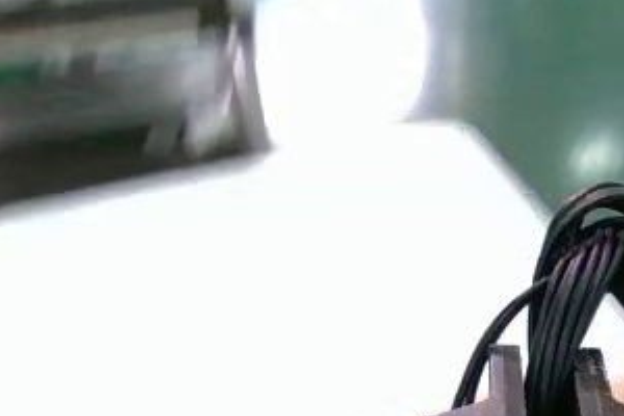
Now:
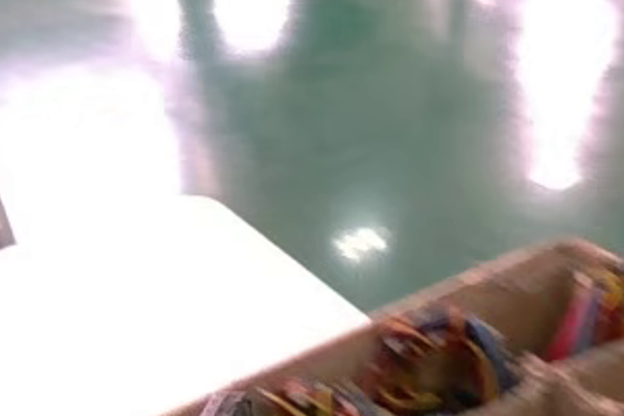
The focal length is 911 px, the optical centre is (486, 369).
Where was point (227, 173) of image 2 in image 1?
[477, 87]
